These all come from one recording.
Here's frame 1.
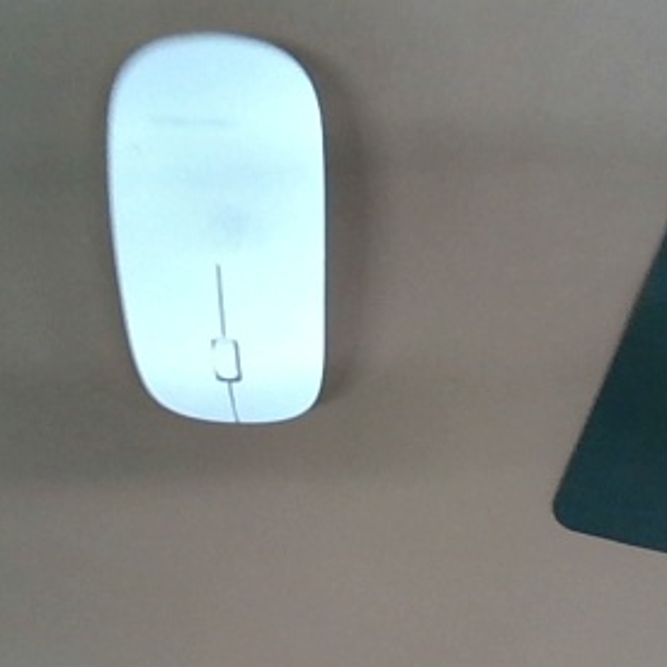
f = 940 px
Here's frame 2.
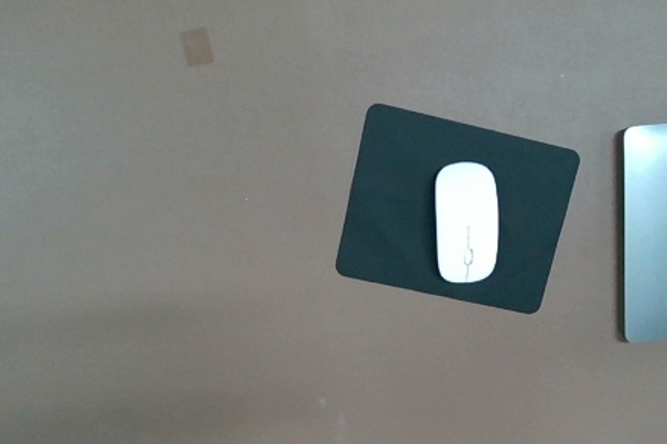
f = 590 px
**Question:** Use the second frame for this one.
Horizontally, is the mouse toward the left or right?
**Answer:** right

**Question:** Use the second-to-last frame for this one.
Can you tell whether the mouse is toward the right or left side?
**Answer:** left

